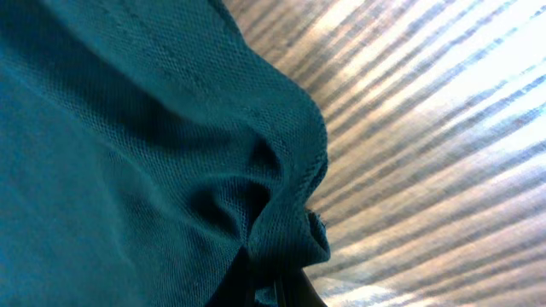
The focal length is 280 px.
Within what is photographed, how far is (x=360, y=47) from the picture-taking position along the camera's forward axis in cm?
6.6

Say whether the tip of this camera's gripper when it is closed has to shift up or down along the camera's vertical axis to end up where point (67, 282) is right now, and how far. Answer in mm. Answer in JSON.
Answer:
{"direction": "down", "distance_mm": 28}

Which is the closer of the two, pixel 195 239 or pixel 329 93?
pixel 329 93

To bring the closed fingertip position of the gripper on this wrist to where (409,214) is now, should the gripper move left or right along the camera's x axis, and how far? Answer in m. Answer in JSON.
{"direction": "right", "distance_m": 0.041}

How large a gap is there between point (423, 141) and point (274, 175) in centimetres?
4.0

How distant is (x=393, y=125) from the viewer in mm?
71

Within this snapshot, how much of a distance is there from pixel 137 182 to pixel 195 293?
0.05 metres

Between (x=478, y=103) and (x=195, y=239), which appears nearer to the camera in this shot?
(x=478, y=103)

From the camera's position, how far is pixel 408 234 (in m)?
0.08

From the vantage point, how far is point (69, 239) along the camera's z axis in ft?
0.39

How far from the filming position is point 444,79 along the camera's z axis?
0.213 ft

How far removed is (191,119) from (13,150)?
0.08 metres

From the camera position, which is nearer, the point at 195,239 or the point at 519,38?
the point at 519,38

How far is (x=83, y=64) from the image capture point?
8.1 centimetres

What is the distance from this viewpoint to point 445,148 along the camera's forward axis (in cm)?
7.1

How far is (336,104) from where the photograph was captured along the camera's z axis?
0.07m

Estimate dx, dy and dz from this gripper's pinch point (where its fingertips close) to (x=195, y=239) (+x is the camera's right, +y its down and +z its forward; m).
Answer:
(-0.026, -0.004, 0.002)

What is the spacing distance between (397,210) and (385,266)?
22 millimetres

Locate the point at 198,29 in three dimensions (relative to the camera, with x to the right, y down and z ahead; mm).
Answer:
(-18, -31, 69)

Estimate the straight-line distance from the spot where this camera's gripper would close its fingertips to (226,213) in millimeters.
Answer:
22

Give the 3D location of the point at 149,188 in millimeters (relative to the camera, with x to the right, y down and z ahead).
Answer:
(-40, 12, 92)

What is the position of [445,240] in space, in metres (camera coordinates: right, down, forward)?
(0.052, 0.026, 0.081)

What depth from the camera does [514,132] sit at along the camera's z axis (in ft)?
0.22

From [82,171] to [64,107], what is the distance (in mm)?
26
